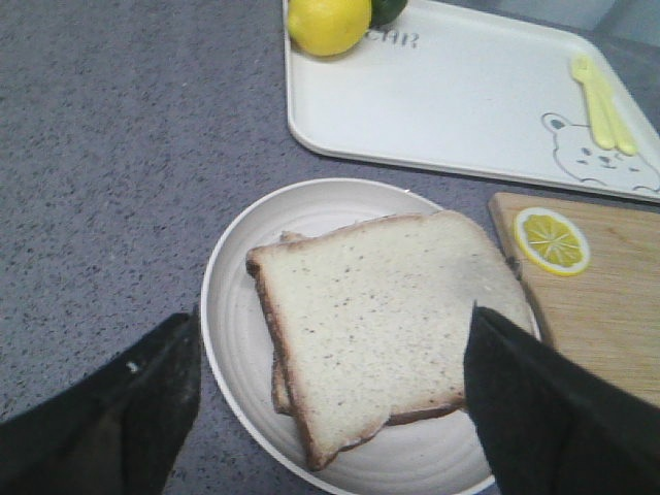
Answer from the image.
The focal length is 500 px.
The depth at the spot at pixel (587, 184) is 44.2 centimeters.
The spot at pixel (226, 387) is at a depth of 24.0 centimeters.
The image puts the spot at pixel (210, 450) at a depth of 24.7 centimeters.
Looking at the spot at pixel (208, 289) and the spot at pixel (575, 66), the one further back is the spot at pixel (575, 66).
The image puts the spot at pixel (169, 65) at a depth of 41.2 centimeters.
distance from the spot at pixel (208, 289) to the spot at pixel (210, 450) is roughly 7.8 centimeters
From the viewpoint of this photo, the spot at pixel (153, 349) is 9.0 centimeters away.
